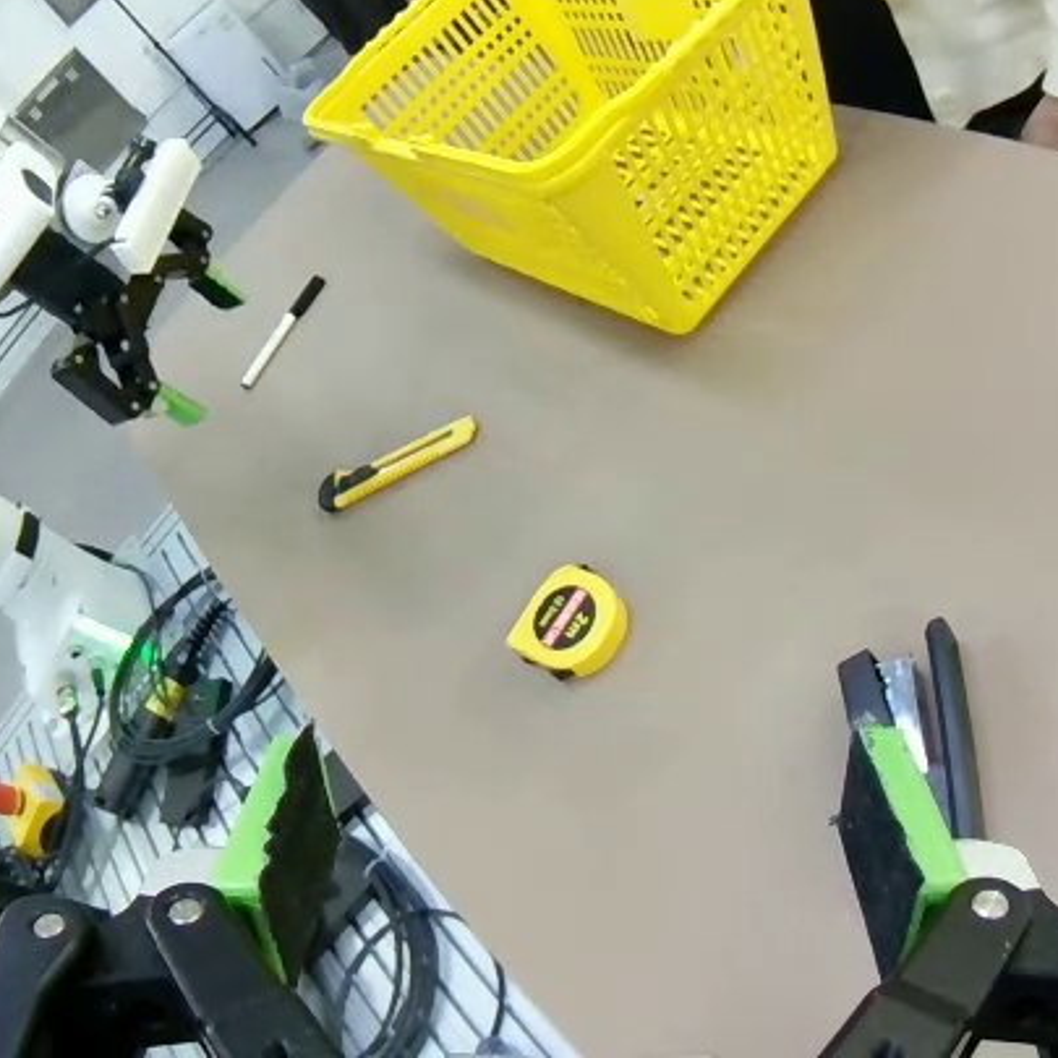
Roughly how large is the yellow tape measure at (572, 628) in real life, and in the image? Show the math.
True size ≈ 5.8 cm
Edges: (547, 667), (605, 580)
Size in pixels = √((605 − 547)² + (667 − 580)²) = 105 px
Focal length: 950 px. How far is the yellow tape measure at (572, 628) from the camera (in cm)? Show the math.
Depth = focal length × true size / size in pixels = 950 × 5.8 / 105 = 52.5 cm
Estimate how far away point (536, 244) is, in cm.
62.4
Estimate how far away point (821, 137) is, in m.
0.606
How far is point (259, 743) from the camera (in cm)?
82.0
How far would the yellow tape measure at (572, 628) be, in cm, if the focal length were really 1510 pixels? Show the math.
Depth = focal length × true size / size in pixels = 1510 × 5.8 / 105 = 83.4 cm
